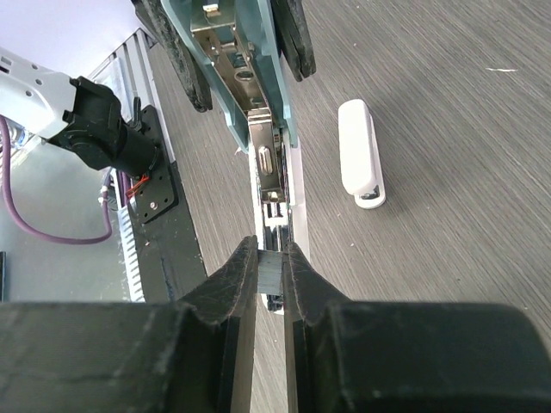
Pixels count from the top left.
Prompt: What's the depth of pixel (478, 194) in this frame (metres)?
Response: 0.291 m

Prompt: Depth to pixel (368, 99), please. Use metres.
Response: 0.369 m

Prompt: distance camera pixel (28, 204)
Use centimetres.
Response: 66.4 cm

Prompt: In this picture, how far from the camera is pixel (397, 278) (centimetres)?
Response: 30.3 cm

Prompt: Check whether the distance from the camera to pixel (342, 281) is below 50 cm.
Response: yes

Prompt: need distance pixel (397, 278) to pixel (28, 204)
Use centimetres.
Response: 70.5 cm

